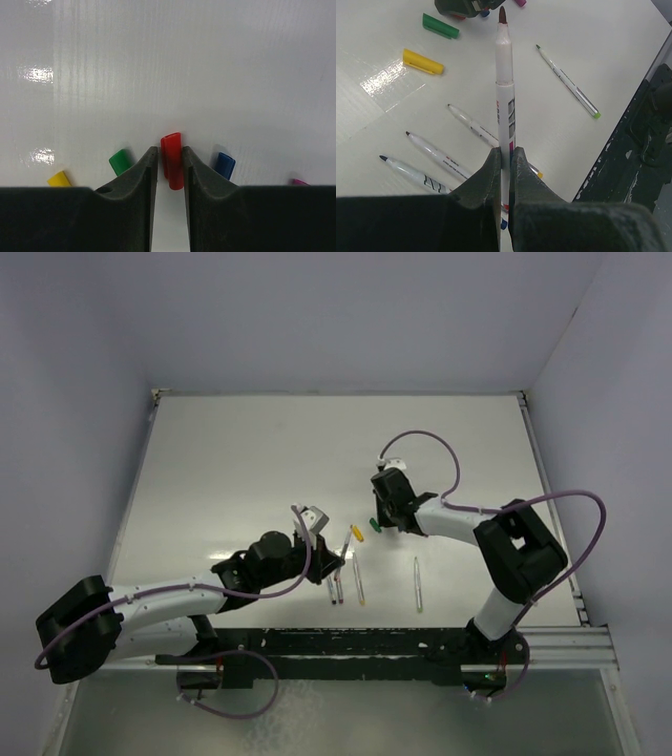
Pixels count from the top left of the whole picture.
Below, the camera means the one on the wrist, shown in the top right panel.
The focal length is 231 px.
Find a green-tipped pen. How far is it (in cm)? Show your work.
Pixel: (566, 80)
Endpoints: (537, 48), (599, 117)
Size in pixels = √((599 − 537)² + (117 − 48)²) = 93 px
Physical size ≈ 13.3 cm
Distance from the camera = focal length × physical size ÷ size in pixels = 231 × 13.3 ÷ 93 = 33.0 cm
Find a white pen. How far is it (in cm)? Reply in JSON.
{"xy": [504, 88], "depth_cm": 11.8}
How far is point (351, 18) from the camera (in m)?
0.225
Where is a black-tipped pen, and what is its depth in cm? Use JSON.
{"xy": [409, 171], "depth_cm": 20.8}
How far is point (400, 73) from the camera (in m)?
0.232
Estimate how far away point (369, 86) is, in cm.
21.5
